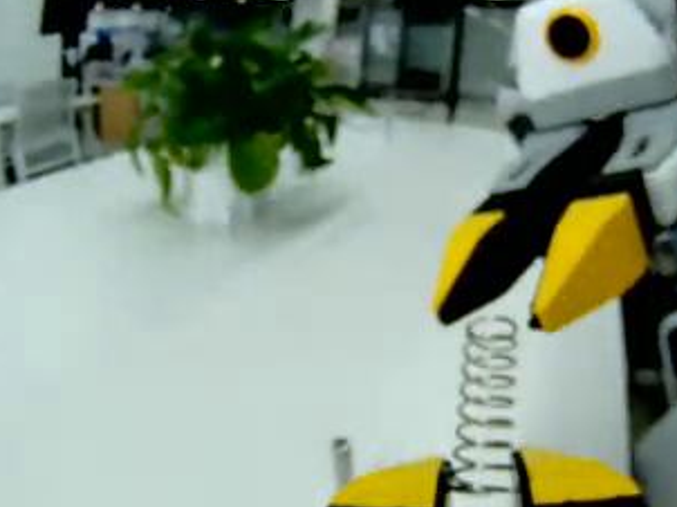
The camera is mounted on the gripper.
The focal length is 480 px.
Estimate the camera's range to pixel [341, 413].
0.352 meters.

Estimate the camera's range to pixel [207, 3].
5.608 meters.

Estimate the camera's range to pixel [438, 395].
0.367 meters.

